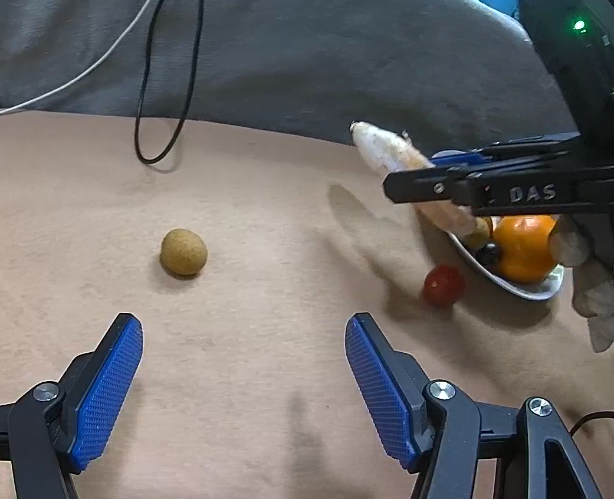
The straight-line distance between the small brown round fruit at column 184, row 250 and the dark grape at column 491, row 252 is 23 centimetres.
The scene depth at the dark grape at column 491, row 252 is 27 centimetres.
Relative to the camera, the red tomato at column 444, row 284 sits at a depth of 24 centimetres.
Measured from the camera, the floral plate at column 522, row 289 is 27 centimetres away.
The scene depth at the grey blanket at column 251, row 20 is 24 centimetres.
Between the spot at pixel column 112, row 366 and the small brown round fruit at column 184, row 250, the one lying at greater depth is the small brown round fruit at column 184, row 250.
